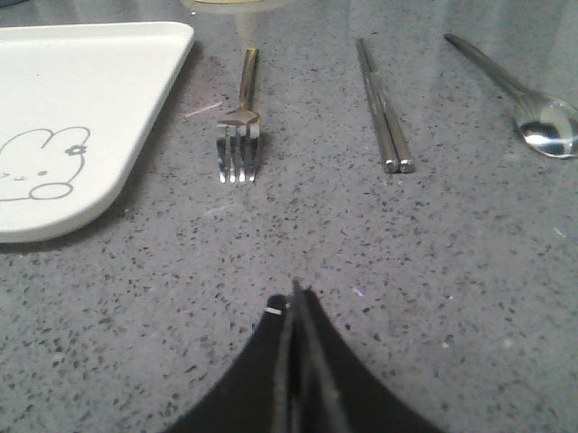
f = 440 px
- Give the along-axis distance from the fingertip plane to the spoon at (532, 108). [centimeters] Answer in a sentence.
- The remaining forward travel before the fingers are even with the spoon at (532, 108) is 15.6 cm.
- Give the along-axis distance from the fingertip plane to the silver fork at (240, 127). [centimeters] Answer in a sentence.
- The remaining forward travel before the fingers are even with the silver fork at (240, 127) is 12.7 cm.
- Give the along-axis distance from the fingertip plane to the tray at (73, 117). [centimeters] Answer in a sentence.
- The remaining forward travel before the fingers are even with the tray at (73, 117) is 18.2 cm.
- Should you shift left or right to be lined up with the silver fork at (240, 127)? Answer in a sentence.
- Relative to the gripper, the silver fork at (240, 127) is on the left.
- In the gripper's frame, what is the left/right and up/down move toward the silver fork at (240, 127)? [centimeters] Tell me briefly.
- Go 2.7 cm left and 2.9 cm up.
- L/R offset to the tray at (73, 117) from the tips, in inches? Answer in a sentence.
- Lining my fingers up with the tray at (73, 117) takes a sideways move of 5.4 in left.
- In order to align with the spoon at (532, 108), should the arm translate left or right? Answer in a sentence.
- Compared with the jaws, the spoon at (532, 108) is off to the right.
